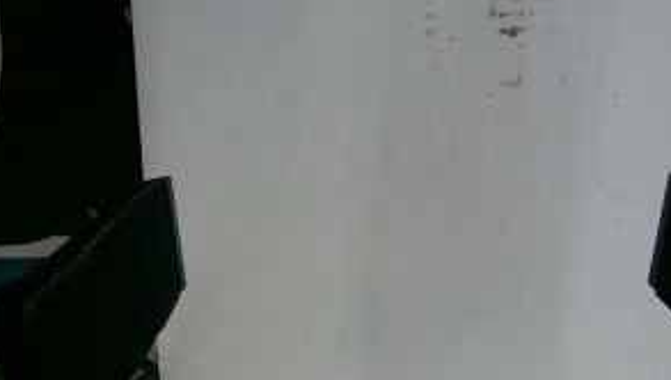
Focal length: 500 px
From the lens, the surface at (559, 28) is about 313 millimetres away.
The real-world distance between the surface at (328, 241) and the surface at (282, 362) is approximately 92 millimetres.
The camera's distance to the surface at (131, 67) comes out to 430 millimetres.
